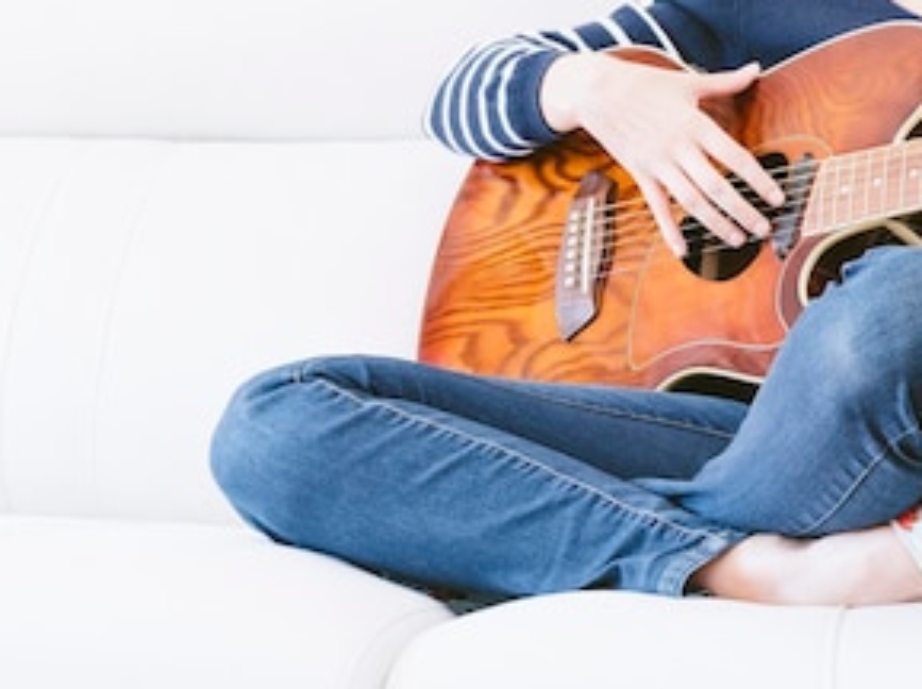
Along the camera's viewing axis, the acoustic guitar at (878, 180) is 287.2 centimetres out.
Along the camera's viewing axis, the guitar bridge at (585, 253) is 302.9 centimetres out.
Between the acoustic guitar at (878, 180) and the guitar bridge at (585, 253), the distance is 29.7 centimetres.
